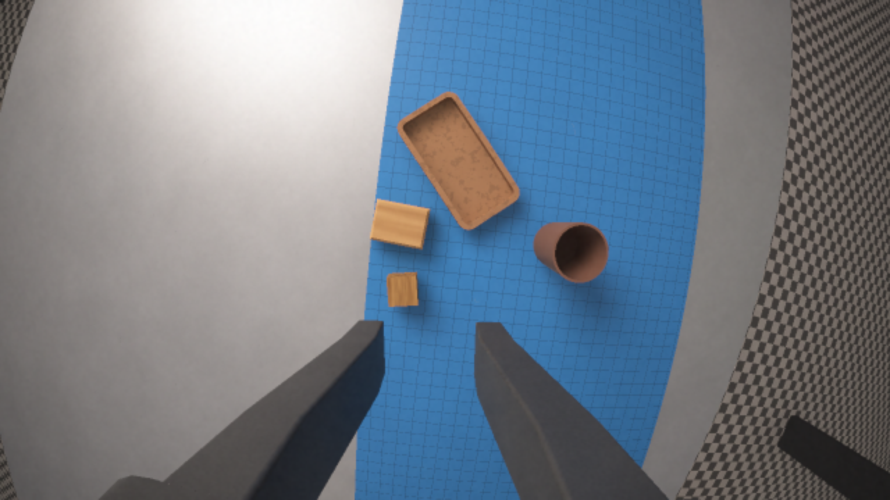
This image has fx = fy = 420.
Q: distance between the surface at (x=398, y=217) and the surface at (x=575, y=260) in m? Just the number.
0.11
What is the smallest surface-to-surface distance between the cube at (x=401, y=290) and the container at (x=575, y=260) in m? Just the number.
0.08
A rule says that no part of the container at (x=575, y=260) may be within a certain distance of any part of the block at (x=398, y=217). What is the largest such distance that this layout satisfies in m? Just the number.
0.07
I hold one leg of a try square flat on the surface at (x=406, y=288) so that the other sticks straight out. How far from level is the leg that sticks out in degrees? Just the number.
90
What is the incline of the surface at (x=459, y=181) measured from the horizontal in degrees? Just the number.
0
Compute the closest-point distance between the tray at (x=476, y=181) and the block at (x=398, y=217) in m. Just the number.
0.01
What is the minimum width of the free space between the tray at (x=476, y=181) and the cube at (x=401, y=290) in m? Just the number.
0.04
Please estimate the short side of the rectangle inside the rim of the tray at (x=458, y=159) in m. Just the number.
0.04
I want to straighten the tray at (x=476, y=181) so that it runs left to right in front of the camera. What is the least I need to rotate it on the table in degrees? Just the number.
57
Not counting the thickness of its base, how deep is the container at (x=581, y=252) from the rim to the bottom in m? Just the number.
0.05
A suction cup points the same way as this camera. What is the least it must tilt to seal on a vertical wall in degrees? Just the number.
84
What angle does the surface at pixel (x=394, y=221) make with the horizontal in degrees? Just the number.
0
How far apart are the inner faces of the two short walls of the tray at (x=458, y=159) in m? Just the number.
0.07
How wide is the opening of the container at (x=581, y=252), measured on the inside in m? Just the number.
0.03
